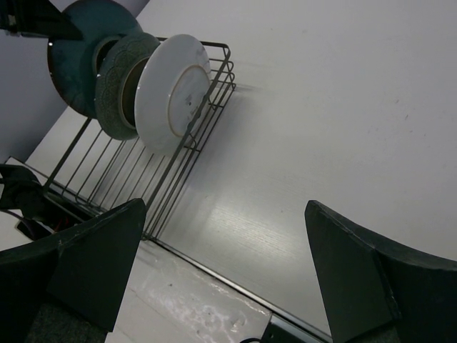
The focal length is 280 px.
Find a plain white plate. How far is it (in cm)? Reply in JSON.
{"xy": [173, 85], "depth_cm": 43.9}
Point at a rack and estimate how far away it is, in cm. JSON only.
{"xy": [102, 171], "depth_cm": 64.1}
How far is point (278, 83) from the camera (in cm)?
59.3
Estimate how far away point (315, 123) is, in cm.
52.4
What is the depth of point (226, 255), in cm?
46.7
